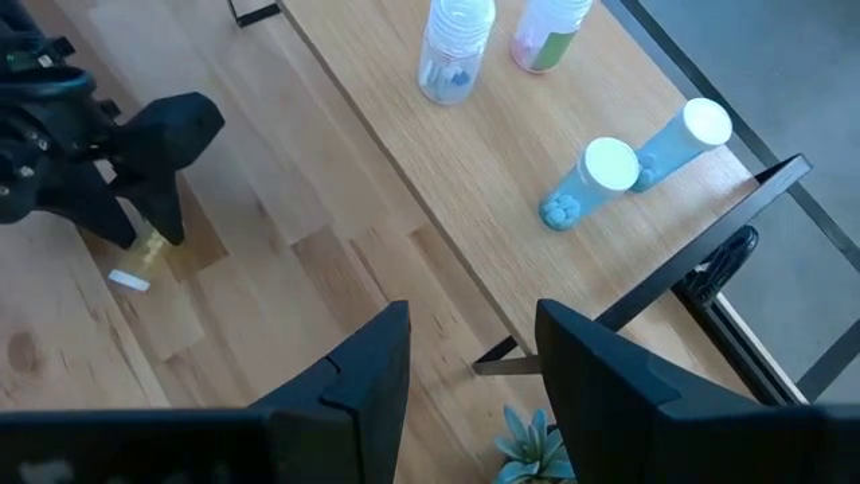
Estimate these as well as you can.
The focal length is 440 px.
Prompt: How far must you still advance to be level with the white cap at pixel (706, 116)? Measure in cm.
Response: ~12.9 centimeters

Prompt: Figure out whether the white cap at pixel (706, 116) lies left or right of the hand.
Response: Right

Prompt: How far away along the pointing direction is the white-capped bottle at pixel (461, 19) from the gripper fingertips? Measure in cm.
Response: ~14.0 centimeters

